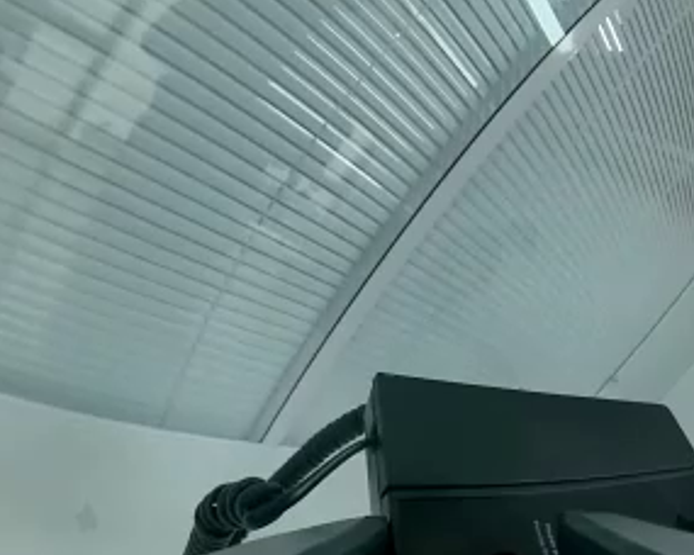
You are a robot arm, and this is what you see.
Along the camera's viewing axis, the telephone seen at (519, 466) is 8.9 cm out.
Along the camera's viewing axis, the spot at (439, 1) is 40.8 cm out.
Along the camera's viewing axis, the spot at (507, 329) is 76.4 cm out.
